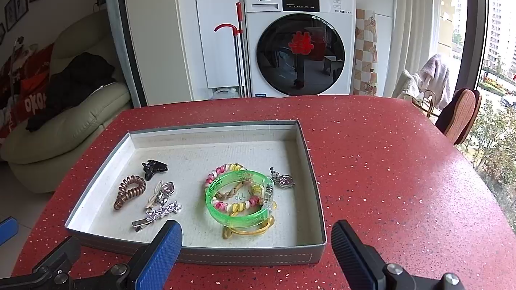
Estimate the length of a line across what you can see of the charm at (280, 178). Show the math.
Actual size ~ 3.2 cm
Opposite edges: (270, 174), (294, 185)
Apparent size = sqrt((294 - 270)**2 + (185 - 174)**2) = 26 px
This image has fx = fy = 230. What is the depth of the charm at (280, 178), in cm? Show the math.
Distance = focal length * actual size / apparent size = 230 * 3.2 / 26 = 28.3 cm
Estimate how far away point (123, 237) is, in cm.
22.1
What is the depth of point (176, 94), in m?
1.011
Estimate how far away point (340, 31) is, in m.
1.002
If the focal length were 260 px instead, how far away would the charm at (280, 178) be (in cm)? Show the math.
Distance = focal length * actual size / apparent size = 260 * 3.2 / 26 = 32.0 cm
